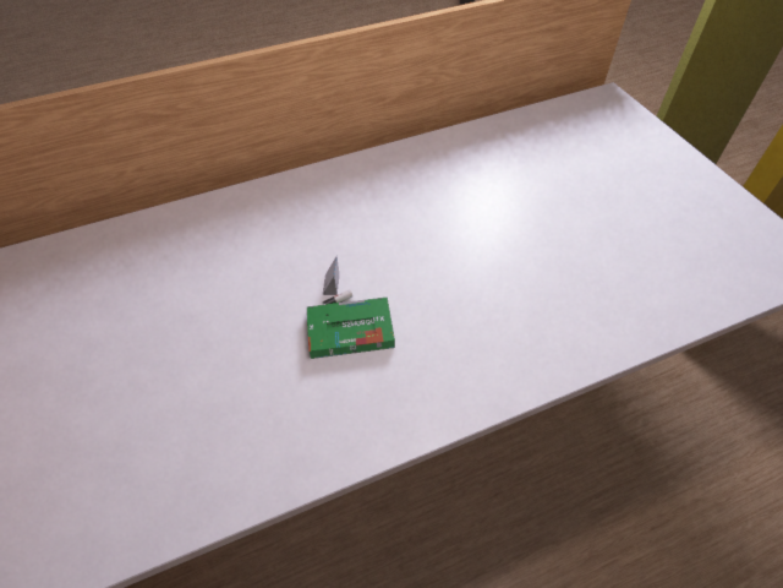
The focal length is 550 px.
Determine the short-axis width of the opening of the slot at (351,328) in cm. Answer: 4.0 centimeters
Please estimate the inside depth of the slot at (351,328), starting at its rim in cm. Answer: 0.6 centimeters
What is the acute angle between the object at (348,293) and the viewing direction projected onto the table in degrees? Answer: 60 deg
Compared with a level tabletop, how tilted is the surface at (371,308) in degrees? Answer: 0 deg
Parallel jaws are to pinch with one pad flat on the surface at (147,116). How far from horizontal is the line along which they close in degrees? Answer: 0 deg
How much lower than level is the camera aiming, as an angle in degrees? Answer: 52 deg
